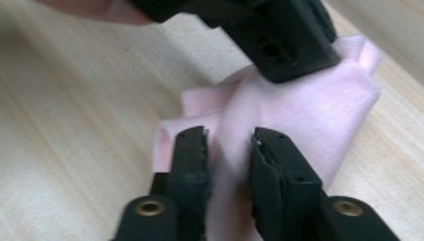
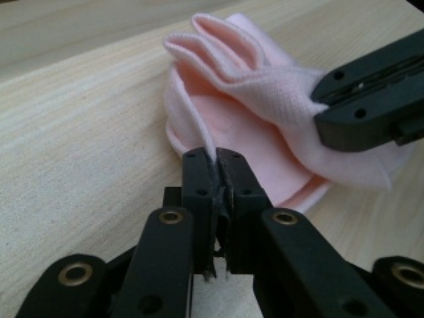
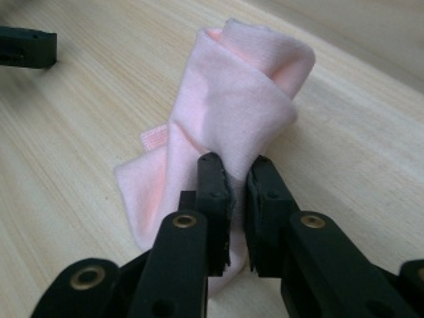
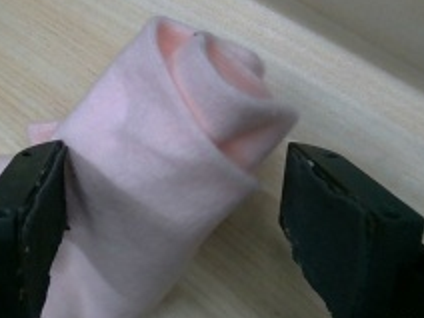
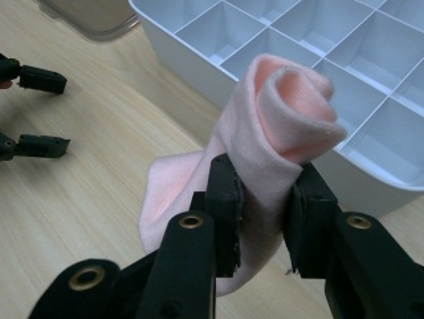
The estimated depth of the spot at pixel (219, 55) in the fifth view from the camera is 33cm.
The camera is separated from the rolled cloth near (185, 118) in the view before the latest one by 8cm.
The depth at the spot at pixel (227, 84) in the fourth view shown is 8cm.
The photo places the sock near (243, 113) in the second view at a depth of 11cm.
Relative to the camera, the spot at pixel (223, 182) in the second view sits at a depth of 8cm.
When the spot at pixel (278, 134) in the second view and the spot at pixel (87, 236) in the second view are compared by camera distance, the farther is the spot at pixel (278, 134) in the second view.
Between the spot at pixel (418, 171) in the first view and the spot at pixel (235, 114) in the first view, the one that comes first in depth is the spot at pixel (235, 114) in the first view.
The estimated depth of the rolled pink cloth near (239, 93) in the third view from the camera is 9cm.
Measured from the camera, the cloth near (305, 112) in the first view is 10cm away.
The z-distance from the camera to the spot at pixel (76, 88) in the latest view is 34cm.
